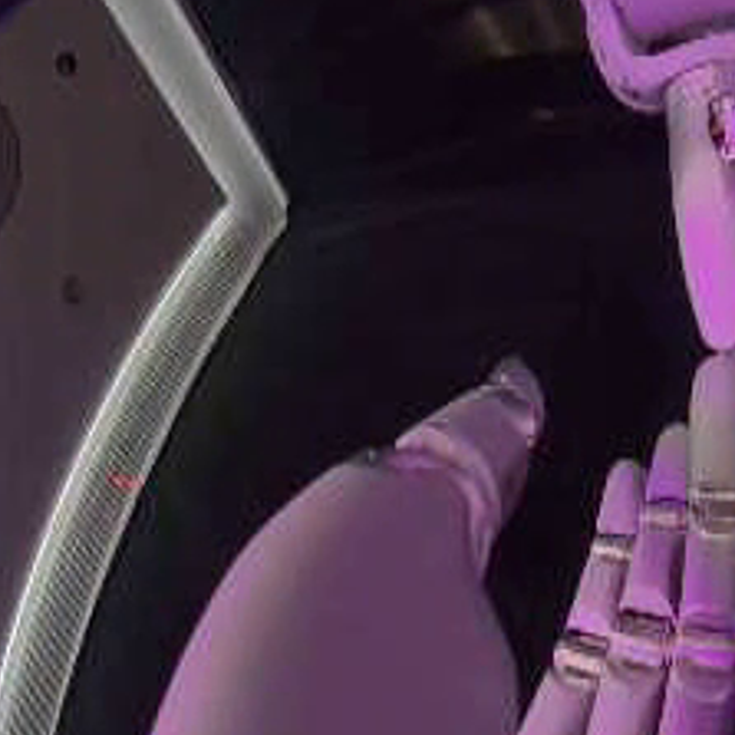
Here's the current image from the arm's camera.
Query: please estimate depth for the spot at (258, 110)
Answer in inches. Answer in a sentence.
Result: The camera is separated from the spot at (258, 110) by 66.2 in.
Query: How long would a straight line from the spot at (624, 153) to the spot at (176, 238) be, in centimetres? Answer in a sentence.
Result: The distance from the spot at (624, 153) to the spot at (176, 238) is 140.3 cm.
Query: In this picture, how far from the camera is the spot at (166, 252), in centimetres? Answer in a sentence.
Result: Measured from the camera, the spot at (166, 252) is 154.4 cm away.
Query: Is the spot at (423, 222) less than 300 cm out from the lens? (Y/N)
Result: Y
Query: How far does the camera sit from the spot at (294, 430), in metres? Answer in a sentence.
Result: Seen from the camera, the spot at (294, 430) lies at a depth of 1.054 m.
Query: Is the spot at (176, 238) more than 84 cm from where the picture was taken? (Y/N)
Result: Y
